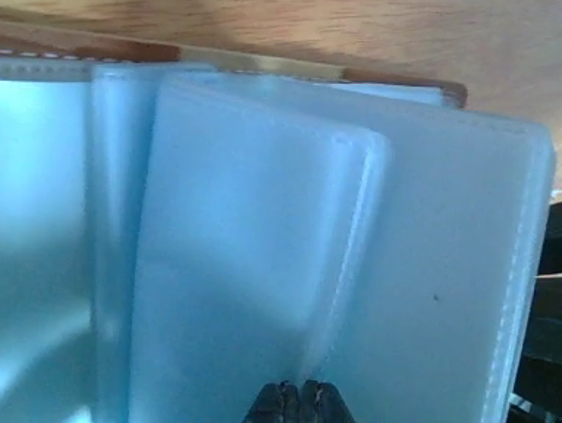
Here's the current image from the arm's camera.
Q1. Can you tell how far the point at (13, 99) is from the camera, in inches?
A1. 2.9

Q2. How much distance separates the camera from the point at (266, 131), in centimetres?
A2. 8.3

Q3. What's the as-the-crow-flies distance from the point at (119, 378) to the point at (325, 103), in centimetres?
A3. 5.8

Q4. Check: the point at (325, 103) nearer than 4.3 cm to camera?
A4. No.

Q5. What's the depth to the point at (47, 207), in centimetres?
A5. 8.1

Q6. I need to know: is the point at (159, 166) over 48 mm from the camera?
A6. Yes.

